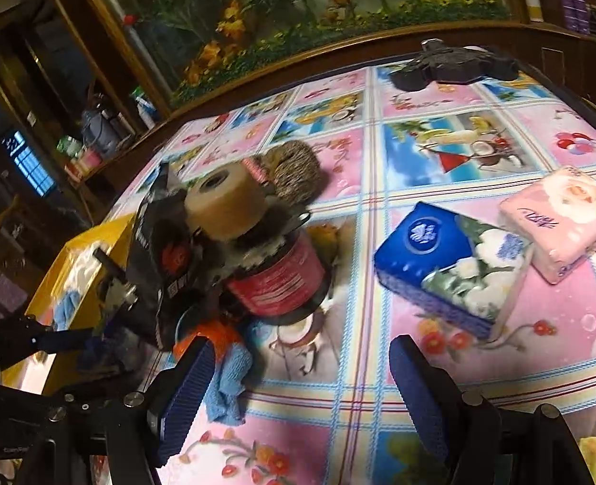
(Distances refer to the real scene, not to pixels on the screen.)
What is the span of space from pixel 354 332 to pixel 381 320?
16 mm

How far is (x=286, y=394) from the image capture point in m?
0.137

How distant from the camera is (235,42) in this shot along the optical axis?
1.094 m

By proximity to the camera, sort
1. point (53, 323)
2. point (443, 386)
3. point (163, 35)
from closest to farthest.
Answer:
1. point (443, 386)
2. point (53, 323)
3. point (163, 35)

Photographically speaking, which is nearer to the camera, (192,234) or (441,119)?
(192,234)

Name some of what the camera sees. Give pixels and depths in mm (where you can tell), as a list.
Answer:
- blue tissue pack (450, 270): 121 mm
- desk (345, 437): 110 mm
- pink tissue pack (564, 222)

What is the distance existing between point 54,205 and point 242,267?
3.003 metres

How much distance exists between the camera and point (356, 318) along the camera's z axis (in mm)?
153

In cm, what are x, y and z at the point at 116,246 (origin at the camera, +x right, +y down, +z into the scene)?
(-18.9, 0.1, 26.6)

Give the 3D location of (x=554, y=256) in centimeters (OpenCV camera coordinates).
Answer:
(12.3, 0.4, 10.2)

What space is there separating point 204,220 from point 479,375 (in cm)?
13.9

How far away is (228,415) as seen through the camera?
134mm

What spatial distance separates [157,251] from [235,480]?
119mm

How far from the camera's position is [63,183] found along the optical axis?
66.83 inches

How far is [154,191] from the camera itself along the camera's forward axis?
7.36 inches

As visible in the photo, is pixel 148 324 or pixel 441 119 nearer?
pixel 148 324

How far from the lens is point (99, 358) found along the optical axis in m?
0.176

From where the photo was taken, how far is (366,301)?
0.519ft
